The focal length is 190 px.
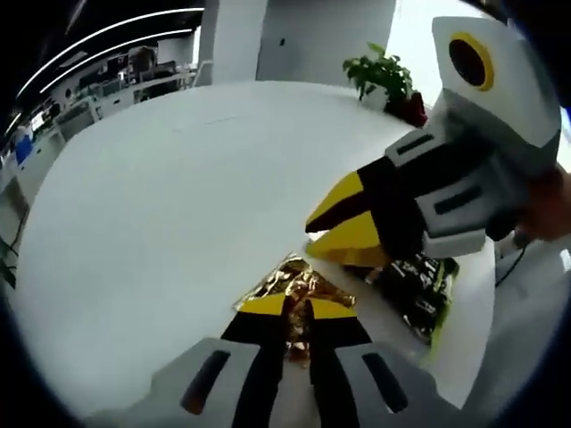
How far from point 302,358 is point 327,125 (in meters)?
0.425

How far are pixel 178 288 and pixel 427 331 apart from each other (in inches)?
8.08

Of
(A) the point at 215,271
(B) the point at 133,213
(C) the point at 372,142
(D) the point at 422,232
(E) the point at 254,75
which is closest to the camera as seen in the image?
(D) the point at 422,232

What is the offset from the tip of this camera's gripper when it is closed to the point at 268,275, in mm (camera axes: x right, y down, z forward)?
(-13, -5, 11)

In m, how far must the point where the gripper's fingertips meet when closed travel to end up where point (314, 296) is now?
0.022

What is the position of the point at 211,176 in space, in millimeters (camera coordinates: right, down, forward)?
(-93, -43, 207)

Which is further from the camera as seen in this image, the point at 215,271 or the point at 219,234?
the point at 219,234

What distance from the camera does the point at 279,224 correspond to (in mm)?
171

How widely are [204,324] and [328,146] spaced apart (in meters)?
0.304

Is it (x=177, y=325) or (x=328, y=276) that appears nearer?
(x=177, y=325)

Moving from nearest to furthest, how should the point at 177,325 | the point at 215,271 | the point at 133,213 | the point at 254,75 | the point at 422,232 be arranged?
1. the point at 422,232
2. the point at 177,325
3. the point at 215,271
4. the point at 133,213
5. the point at 254,75

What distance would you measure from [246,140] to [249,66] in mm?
2768

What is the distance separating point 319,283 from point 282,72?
3346mm

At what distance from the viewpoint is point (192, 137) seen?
27.6 centimetres

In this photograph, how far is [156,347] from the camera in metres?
0.079

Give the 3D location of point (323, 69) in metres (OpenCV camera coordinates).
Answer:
(0.478, -2.056, 2.081)

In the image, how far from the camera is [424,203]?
0.070 m

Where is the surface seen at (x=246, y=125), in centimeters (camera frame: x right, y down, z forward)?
(-8.3, -17.1, 33.0)

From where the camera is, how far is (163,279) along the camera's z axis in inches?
4.57

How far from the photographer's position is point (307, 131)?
1.120 feet

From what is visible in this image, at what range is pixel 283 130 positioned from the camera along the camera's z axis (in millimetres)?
328

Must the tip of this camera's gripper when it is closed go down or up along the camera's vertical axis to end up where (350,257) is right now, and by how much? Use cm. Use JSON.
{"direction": "up", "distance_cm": 2.9}

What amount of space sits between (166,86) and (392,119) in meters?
3.074

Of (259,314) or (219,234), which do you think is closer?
(259,314)

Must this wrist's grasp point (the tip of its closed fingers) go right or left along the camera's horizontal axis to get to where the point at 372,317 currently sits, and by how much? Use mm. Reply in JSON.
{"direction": "right", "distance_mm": 65}

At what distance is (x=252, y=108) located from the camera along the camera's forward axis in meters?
0.422

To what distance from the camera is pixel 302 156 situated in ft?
0.871
